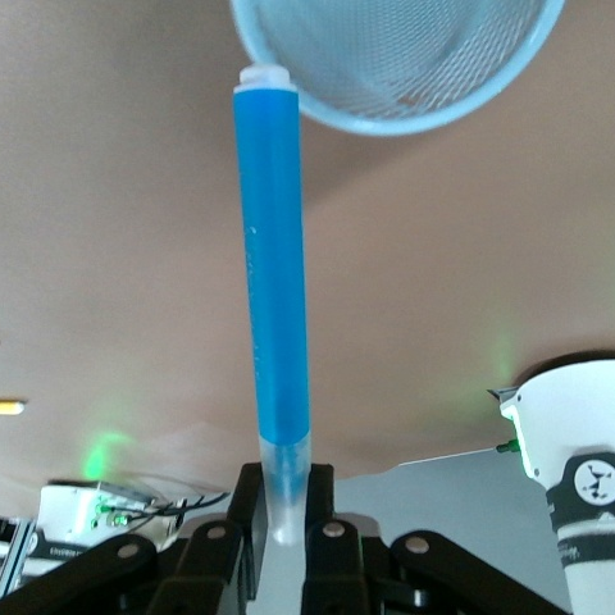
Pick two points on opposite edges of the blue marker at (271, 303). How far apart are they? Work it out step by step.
Real size ≈ 1.5 cm
Endpoints: (248, 305), (304, 302)
Size in the image = √((304 - 248)² + (305 - 302)²) = 56 px
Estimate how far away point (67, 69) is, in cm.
25.8
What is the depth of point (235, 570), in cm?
10.6
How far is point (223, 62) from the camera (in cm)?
25.0
